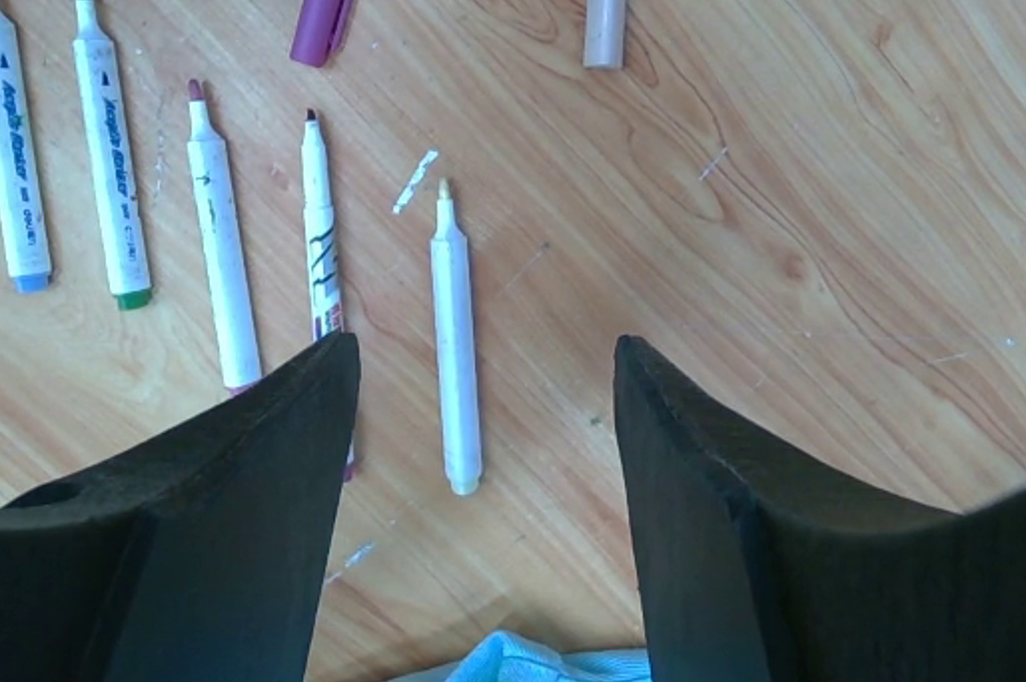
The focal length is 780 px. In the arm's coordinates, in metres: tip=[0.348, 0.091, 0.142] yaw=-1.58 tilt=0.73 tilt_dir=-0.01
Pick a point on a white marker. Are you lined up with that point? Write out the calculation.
White marker: at (6, 118)
Where the gripper would land if lowered straight down: (498, 262)
Gap right in the picture ≈ -0.166 m
Gap up in the picture ≈ 0.049 m
Picture right, in the arm's axes = (cos(yaw), sin(yaw)) = (cos(-1.58), sin(-1.58)) = (-0.009, -1.000)
Picture up, in the arm's axes = (-sin(yaw), cos(yaw)) = (1.000, -0.009)
Move = gap right × picture right + gap up × picture up = -0.166 × (-0.009, -1.000) + 0.049 × (1.000, -0.009) = (0.050, 0.166) m
Target = tip + move = (0.348, 0.091) + (0.050, 0.166) = (0.398, 0.257) m
Length of the move = √(0.050² + 0.166²) = 0.173 m
Lined up (within 0.02 m)? 0.173 ≥ 0.02, so no
